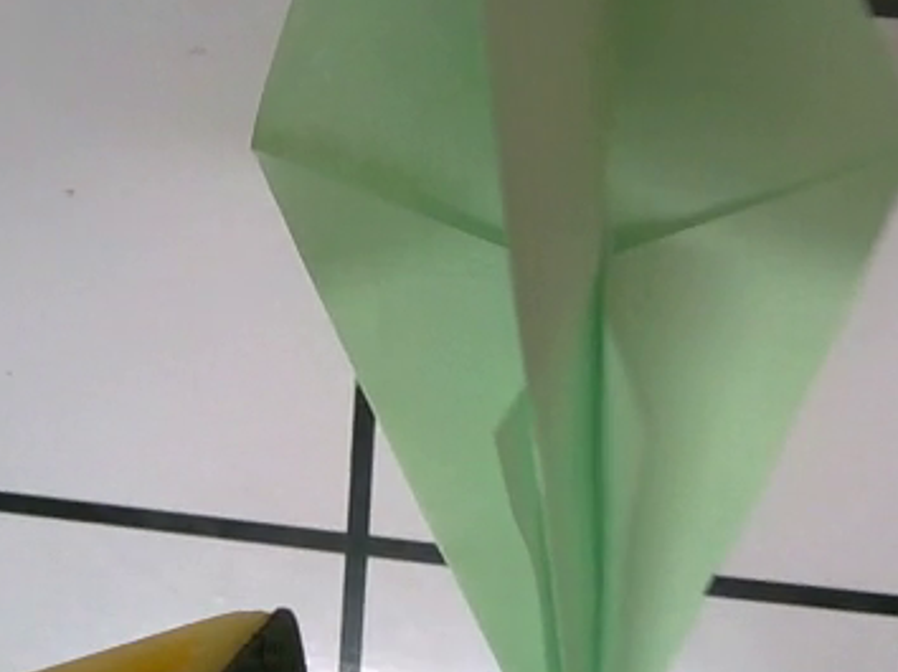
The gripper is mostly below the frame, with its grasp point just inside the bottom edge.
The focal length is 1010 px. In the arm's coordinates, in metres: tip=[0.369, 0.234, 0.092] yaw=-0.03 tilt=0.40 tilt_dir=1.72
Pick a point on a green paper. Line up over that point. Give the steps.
Green paper: pixel (587, 133)
Going straight down, the gripper lands at: (634, 467)
Error right in the image: about -0.007 m
Error up in the image: about 0.055 m
Image right, in the arm's axes = (cos(yaw), sin(yaw)) = (cos(-0.03), sin(-0.03)) = (1.000, -0.030)
Image up, in the arm's axes = (-sin(yaw), cos(yaw)) = (0.030, 1.000)
Move = error right * image right + error up * image up = -0.007 * (1.000, -0.030) + 0.055 * (0.030, 1.000) = (-0.005, 0.055) m
Goal = tip + move = (0.369, 0.234) + (-0.005, 0.055) = (0.364, 0.289) m
Distance to move = sqrt((-0.005)^2 + 0.055^2) = 0.055 m
Lined up before the move (within 0.02 m)? 0.055 >= 0.02, so no
